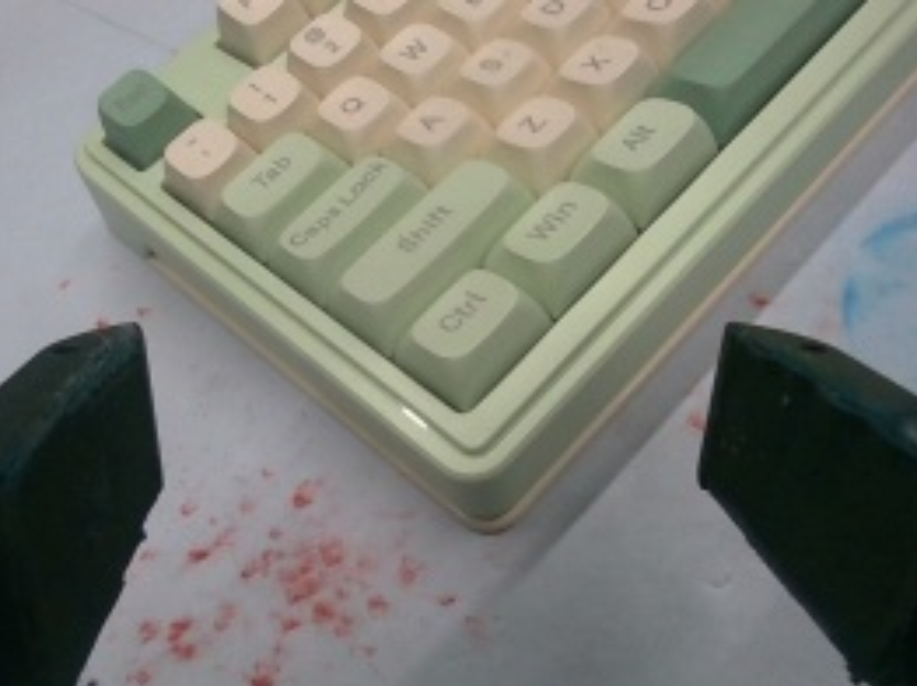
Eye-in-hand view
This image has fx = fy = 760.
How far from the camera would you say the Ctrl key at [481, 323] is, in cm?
12.6 cm
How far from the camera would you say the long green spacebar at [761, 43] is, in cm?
13.8 cm
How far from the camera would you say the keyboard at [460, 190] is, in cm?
14.0 cm
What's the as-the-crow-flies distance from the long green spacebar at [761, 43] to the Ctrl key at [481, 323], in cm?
7.7 cm
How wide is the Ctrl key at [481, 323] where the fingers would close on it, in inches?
0.9 in
